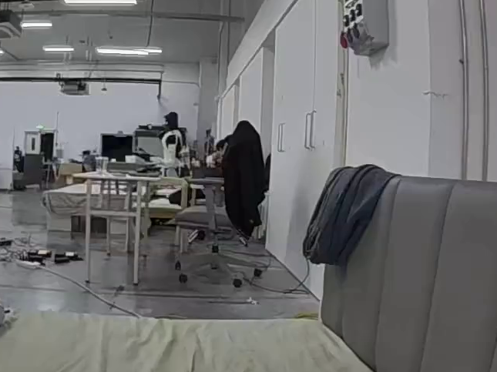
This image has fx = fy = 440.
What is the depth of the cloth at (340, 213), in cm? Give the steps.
Real span ~ 23.9 cm
Opposite edges: (313, 263), (368, 165)
Apparent span = sqrt((368 - 313)**2 + (263 - 165)**2) = 112 px
Distance from the camera = focal length * real span / apparent span = 440 * 23.9 / 112 = 93.9 cm
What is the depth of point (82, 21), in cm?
585.4
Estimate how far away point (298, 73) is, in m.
3.536
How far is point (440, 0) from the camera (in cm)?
160.7
